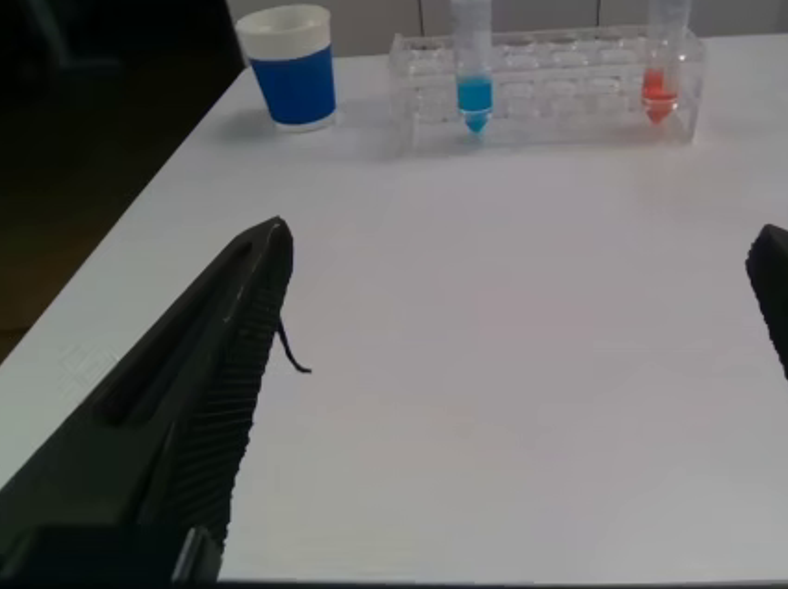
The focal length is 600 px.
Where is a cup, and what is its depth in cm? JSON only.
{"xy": [282, 32], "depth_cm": 47.0}
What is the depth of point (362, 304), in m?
0.346
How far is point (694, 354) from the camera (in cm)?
30.2
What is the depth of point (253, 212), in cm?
43.3
